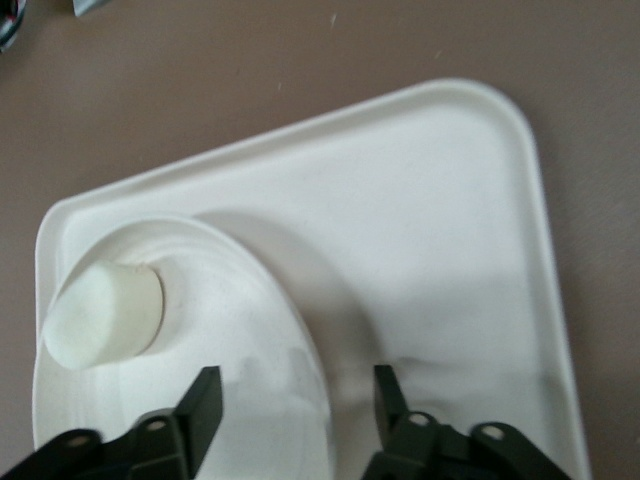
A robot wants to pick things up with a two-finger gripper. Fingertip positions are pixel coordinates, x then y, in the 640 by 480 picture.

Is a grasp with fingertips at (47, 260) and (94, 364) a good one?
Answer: No

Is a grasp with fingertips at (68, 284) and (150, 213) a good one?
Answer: No

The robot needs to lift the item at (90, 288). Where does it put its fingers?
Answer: [[100, 230], [144, 369]]

